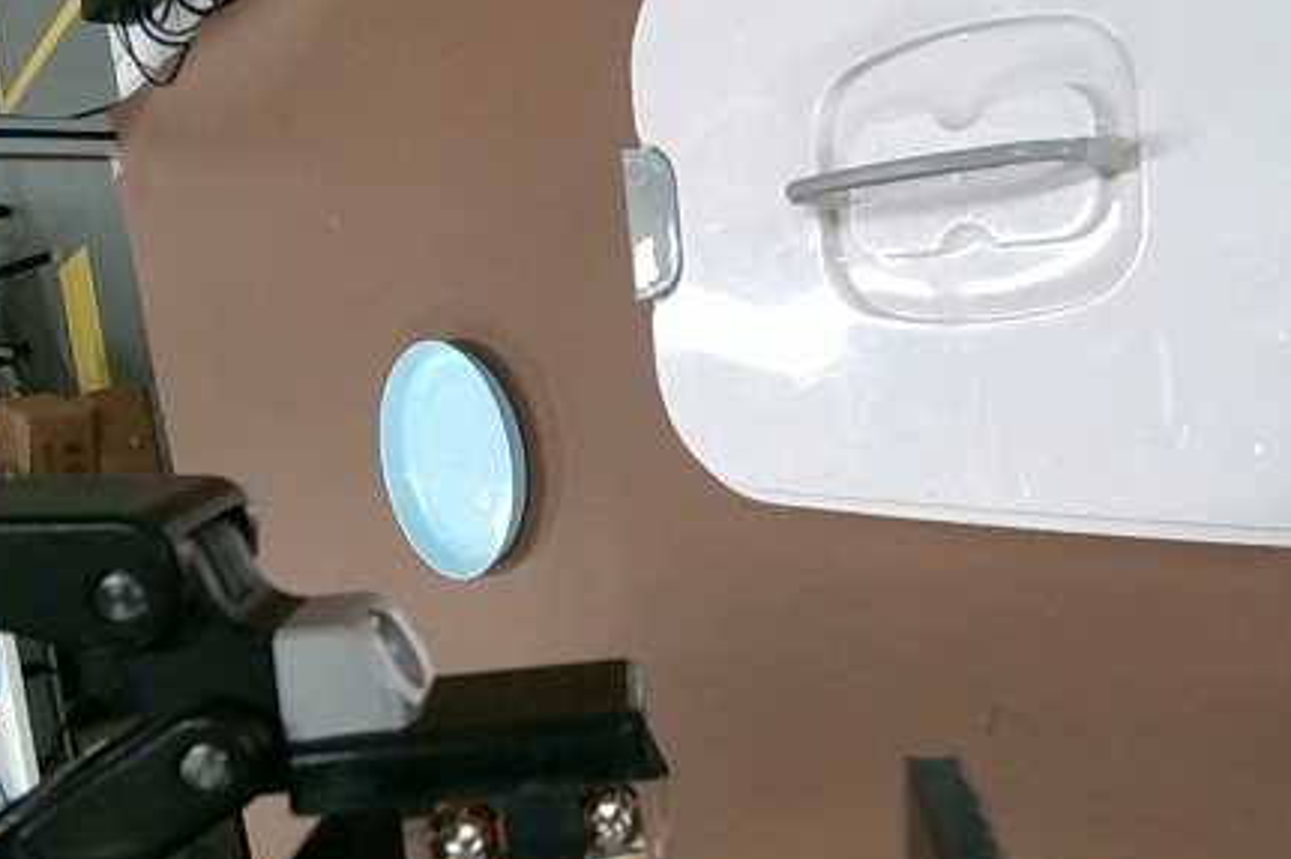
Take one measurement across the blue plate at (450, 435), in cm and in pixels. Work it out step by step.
Real span: about 18.2 cm
Opposite edges: (453, 348), (453, 576)
Span in the image = 576 - 348 = 228 px
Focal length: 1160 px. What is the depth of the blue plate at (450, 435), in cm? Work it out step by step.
Depth = focal length * real span / span in the image = 1160 * 18.2 / 228 = 92.6 cm
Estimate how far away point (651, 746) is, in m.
0.148
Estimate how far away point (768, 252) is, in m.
0.454
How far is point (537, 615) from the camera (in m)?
0.862
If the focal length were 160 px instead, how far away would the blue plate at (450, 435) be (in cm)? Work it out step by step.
Depth = focal length * real span / span in the image = 160 * 18.2 / 228 = 12.8 cm
